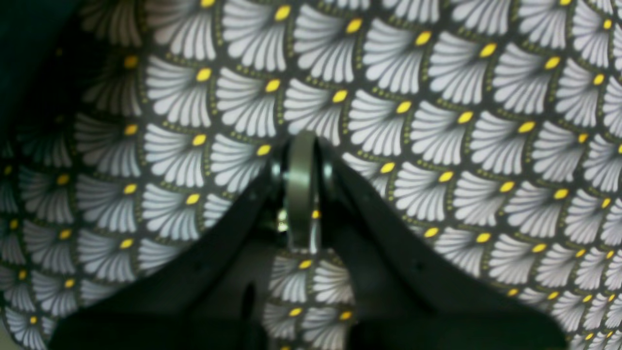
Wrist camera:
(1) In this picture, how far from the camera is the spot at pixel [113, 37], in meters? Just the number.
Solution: 0.103
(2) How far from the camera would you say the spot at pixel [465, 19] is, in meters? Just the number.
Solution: 0.104
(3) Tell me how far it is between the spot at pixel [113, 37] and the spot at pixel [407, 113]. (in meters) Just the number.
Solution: 0.121
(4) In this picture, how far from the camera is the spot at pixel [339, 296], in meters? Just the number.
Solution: 0.135
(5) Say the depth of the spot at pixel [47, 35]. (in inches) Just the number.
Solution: 3.8
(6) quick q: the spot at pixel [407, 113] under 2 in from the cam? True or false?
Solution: false
